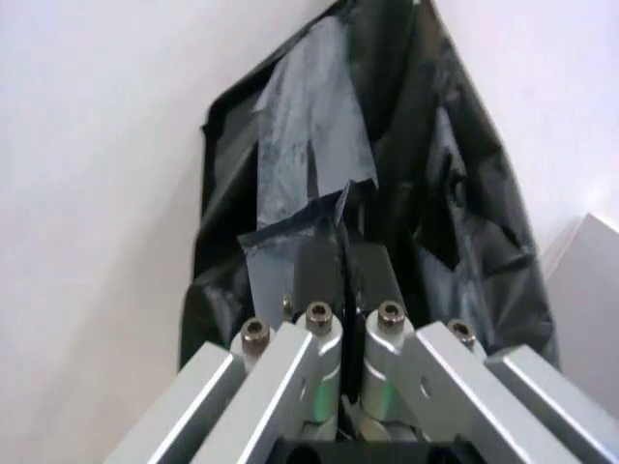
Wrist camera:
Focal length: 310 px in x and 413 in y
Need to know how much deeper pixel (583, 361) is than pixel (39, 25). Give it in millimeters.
Close to 322 millimeters.
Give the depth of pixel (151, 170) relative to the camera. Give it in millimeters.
Close to 303 millimeters.
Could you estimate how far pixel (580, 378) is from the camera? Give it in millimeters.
Estimated at 558 millimeters.
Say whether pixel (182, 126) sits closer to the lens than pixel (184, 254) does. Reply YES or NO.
YES
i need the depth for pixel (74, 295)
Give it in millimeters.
It's 331 millimeters away.
